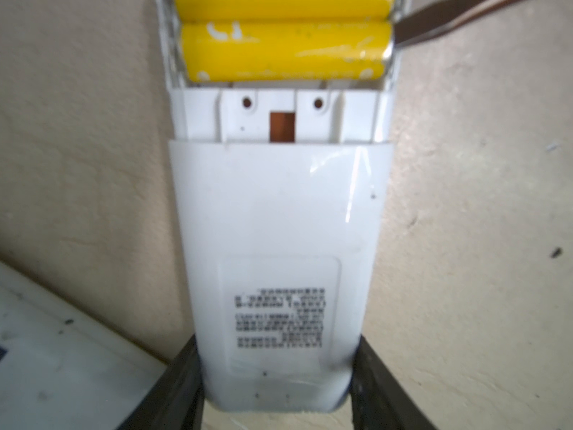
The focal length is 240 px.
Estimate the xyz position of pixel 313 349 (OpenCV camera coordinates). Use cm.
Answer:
(0.8, 3.7, 7.2)

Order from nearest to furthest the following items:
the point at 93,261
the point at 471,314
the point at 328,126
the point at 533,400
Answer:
the point at 328,126
the point at 93,261
the point at 471,314
the point at 533,400

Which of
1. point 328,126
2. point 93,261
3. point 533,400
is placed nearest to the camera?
point 328,126

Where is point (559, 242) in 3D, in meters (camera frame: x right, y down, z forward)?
(0.090, 0.008, 0.085)

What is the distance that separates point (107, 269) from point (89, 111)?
0.152 ft

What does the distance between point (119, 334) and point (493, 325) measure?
143mm

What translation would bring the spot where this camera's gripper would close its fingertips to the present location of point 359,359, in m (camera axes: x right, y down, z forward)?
(0.029, -0.005, -0.016)

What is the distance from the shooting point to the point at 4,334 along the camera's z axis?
6.7 cm

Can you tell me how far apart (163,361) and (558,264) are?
0.15 metres

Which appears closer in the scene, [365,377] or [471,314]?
[365,377]

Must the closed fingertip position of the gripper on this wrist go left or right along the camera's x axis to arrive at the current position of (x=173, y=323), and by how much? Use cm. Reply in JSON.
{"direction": "left", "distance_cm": 3.6}

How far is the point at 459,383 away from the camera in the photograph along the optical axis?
0.11 metres

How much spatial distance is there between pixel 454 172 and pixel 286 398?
0.272 ft

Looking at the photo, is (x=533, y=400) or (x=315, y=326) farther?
(x=533, y=400)

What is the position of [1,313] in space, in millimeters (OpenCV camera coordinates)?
(-85, 27, 68)

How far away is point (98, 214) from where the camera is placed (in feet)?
0.23

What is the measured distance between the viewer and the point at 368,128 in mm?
55

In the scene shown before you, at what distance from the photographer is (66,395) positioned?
0.239 ft

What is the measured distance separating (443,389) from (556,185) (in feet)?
0.29

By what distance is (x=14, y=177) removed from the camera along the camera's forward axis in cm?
6.3

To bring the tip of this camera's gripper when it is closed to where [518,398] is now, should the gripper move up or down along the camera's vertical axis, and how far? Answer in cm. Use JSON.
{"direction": "down", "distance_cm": 3.0}

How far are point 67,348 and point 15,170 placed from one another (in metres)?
0.05

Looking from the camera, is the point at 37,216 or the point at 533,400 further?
the point at 533,400

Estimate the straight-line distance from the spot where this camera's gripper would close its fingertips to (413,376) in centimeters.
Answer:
6.3

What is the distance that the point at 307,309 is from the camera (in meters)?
0.07

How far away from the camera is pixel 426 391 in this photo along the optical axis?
0.370 ft

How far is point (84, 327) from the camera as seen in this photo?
0.08 meters
